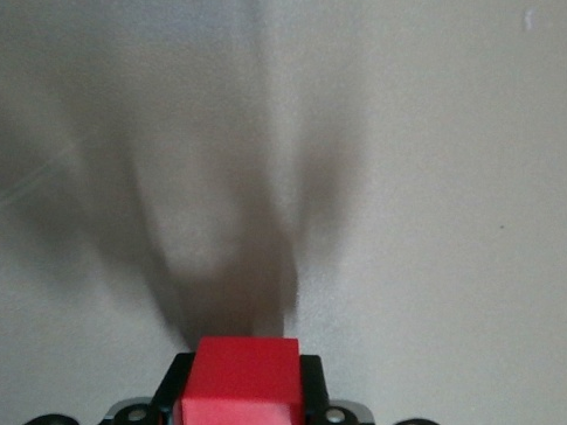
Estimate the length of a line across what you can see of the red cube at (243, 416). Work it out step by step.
Real size ≈ 3.3 cm
Edge pixels: (184, 416), (302, 416)
Apparent size = 302 - 184 = 118 px
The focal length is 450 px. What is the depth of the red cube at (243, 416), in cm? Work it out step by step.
Distance from the camera = focal length · real size / apparent size = 450 · 3.3 / 118 = 12.6 cm
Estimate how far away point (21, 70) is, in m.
0.136
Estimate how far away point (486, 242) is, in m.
0.174
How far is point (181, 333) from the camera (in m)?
0.178
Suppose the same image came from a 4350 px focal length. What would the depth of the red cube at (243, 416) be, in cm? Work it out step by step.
Distance from the camera = focal length · real size / apparent size = 4350 · 3.3 / 118 = 121.7 cm
